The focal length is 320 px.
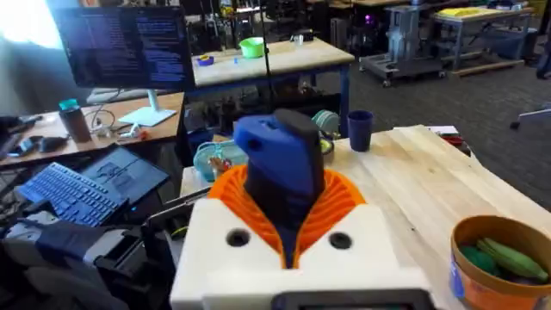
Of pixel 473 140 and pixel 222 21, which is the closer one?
pixel 473 140

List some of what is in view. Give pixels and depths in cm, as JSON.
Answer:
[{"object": "vegetable", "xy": [498, 257], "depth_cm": 51.2}]

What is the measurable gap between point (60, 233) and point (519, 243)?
70.0cm

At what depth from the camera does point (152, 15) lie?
135.0 cm

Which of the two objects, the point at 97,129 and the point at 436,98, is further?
the point at 436,98

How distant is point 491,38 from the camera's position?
3959mm

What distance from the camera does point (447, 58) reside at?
12.894 feet

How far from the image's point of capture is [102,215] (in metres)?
0.796

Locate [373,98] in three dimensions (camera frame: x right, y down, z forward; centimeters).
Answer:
(102.6, -56.7, 345.1)

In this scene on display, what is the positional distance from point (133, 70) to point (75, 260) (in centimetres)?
127.1

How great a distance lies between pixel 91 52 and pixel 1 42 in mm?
1720

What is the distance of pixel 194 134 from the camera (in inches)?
104.55

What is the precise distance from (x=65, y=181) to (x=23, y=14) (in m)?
2.426

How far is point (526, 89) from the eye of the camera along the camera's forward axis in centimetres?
322.7

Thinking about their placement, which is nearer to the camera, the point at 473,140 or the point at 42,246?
the point at 42,246

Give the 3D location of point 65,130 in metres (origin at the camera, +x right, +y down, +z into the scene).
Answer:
(-1.082, -0.100, 1.584)

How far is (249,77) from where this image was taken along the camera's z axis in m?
2.172

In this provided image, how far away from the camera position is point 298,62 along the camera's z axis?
227.3 cm
